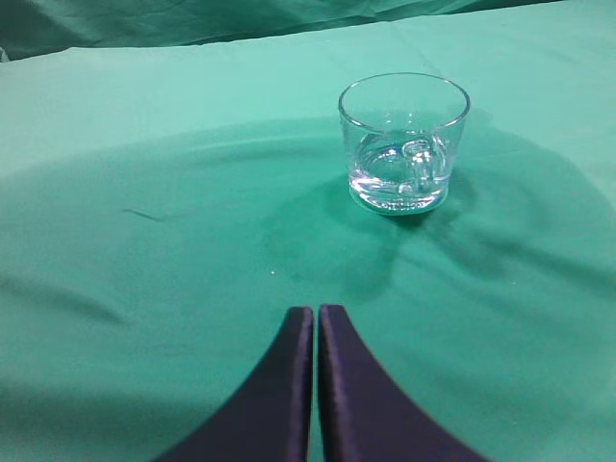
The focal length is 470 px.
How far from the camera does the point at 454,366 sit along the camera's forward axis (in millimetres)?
254

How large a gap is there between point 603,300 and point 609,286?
0.043 feet

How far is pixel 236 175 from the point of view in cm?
40.6

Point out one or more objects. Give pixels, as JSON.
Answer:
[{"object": "glass", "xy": [403, 141]}]

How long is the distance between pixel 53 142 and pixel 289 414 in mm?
475

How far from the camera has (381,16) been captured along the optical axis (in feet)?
2.37

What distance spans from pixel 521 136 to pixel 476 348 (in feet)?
0.77

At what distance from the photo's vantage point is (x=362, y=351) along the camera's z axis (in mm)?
91

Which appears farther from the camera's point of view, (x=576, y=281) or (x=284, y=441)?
(x=576, y=281)

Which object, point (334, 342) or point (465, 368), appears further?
point (465, 368)

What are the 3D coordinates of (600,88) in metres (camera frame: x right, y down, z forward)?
(0.292, -0.127, 0.477)

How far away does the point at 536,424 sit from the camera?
22.7 centimetres

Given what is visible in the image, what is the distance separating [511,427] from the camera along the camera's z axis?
0.743 feet

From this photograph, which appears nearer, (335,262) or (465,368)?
(465,368)

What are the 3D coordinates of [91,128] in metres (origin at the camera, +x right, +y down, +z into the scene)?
(-0.220, -0.089, 0.486)

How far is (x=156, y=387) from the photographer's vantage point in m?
0.26

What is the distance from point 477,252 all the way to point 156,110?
36.4cm

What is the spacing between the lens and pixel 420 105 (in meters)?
0.36
